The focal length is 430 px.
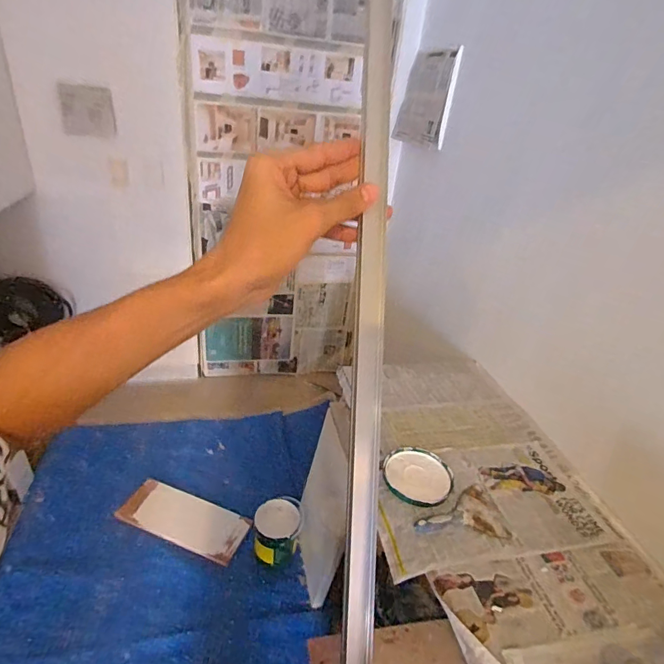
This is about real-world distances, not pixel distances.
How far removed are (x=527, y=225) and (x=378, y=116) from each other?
3.653 feet

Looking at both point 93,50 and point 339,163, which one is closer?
point 339,163

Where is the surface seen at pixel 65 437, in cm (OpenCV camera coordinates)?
(-130.0, 51.5, 203.2)

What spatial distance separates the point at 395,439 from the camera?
120.4 cm

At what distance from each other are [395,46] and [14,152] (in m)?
1.85

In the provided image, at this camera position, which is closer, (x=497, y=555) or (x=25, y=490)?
(x=497, y=555)

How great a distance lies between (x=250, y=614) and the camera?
5.182ft

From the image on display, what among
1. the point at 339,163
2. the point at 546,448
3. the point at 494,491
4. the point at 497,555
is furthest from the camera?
the point at 546,448

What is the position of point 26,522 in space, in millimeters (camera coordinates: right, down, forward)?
(-1278, 797, 1733)

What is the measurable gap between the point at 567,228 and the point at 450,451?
2.783 ft

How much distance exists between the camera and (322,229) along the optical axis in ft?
0.94

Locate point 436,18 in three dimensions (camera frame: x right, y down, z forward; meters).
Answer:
(0.476, -1.431, 2.003)

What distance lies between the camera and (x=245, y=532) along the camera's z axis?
1.77 meters

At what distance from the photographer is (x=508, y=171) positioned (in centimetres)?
167.3

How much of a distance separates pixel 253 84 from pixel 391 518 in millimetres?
2037

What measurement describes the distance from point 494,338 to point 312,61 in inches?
62.45

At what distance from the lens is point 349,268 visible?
8.564 ft

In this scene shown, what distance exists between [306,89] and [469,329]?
4.759 ft

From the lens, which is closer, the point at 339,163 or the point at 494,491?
the point at 339,163

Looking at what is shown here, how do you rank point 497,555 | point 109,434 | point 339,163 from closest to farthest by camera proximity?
point 339,163 < point 497,555 < point 109,434

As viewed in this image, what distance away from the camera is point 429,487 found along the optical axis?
3.461ft

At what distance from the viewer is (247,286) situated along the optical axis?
28.3 centimetres

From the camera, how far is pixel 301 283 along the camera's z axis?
2636 mm
